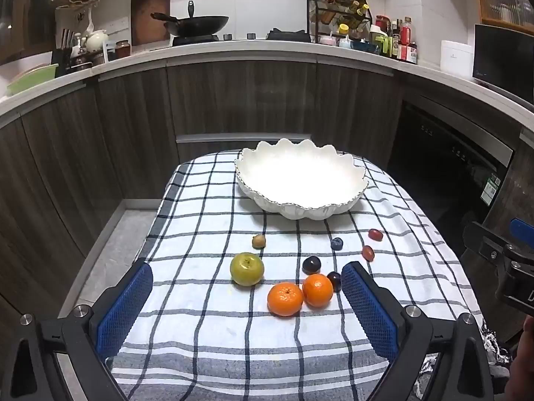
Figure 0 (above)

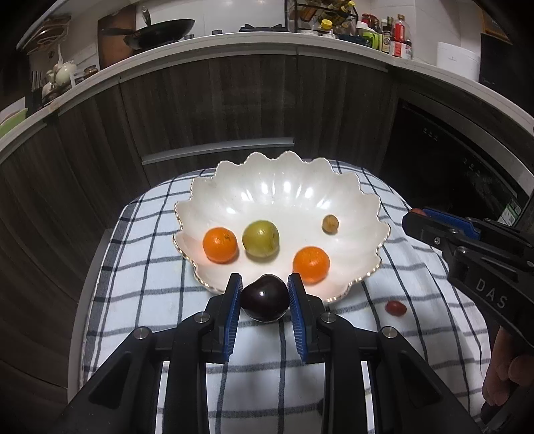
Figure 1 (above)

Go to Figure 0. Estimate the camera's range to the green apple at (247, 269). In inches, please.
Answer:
11.5
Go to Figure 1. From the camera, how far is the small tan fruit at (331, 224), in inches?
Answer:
11.4
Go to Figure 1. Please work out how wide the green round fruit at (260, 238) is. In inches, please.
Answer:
1.9
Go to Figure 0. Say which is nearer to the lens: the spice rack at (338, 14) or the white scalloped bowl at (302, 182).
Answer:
white scalloped bowl
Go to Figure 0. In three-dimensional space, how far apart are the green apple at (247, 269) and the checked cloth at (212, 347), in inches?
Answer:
4.5
